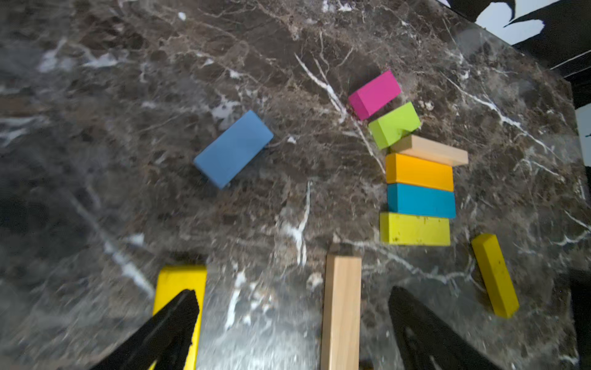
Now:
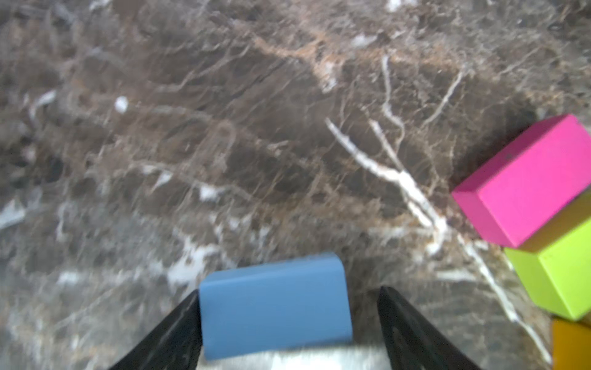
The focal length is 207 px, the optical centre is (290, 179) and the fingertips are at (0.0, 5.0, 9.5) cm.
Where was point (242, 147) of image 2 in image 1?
[252, 56]
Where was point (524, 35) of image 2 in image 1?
[376, 39]
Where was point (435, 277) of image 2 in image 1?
[341, 133]
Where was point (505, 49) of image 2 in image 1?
[369, 43]
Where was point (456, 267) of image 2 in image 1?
[350, 130]
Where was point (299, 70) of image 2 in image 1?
[281, 26]
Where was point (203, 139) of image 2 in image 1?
[231, 46]
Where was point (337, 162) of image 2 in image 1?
[299, 74]
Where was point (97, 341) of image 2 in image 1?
[168, 142]
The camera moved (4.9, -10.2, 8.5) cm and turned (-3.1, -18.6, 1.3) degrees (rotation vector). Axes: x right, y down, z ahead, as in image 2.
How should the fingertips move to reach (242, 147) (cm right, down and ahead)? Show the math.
Same point in image 1: (252, 56)
Lens distortion: small, but non-square pixels can throw off triangulation
Estimated depth: about 10.2 cm
Right of the camera = (x - centre x) * depth / focal length = (242 - 290) * 10.2 / 207 = -2.4 cm
Down from the camera = (y - centre y) * depth / focal length = (147 - 179) * 10.2 / 207 = -1.6 cm
Offset = (right, down, depth) - fingertips = (-2.4, -1.6, 10.2) - (0.0, 5.0, 9.5) = (-2.4, -6.6, 0.7) cm
If I closed now, would that point be between the fingertips? no
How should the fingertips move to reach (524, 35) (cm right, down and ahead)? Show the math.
Same point in image 1: (376, 39)
Lens distortion: small, but non-square pixels can throw off triangulation
Estimated depth: about 11.4 cm
Right of the camera: about 13.0 cm
Down from the camera: about -7.4 cm
Offset = (right, down, depth) - fingertips = (13.0, -7.4, 11.4) - (0.0, 5.0, 9.5) = (13.0, -12.4, 1.9) cm
If I closed now, would that point be between the fingertips? no
